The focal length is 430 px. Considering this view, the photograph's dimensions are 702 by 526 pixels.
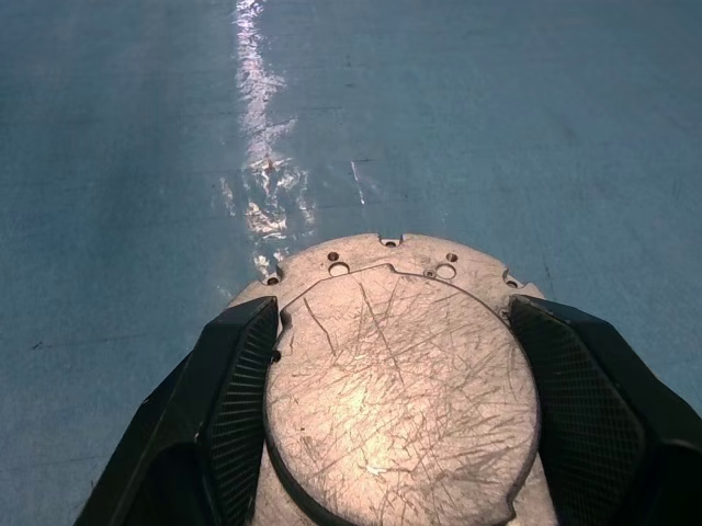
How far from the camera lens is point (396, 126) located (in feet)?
0.636

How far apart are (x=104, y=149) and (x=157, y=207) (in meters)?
0.043

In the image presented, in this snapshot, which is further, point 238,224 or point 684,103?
point 684,103

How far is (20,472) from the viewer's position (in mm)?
114

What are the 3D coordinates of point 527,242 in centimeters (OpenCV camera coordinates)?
(6.8, -0.8, 16.2)

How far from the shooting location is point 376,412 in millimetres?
83

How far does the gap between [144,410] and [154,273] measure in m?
0.096

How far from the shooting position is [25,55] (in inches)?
8.27

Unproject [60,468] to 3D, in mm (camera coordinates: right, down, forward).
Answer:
(-77, 55, 115)

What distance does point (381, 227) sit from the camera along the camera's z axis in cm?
16.4

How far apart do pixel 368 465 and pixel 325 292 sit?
4.0 centimetres

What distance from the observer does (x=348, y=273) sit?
0.105 metres

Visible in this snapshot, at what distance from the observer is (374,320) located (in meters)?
0.096

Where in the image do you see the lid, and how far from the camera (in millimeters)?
(395, 384), 86 millimeters

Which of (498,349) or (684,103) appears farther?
(684,103)

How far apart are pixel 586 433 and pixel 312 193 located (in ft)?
0.422

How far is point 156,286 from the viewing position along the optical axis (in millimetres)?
150

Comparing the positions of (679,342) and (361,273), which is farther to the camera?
(679,342)
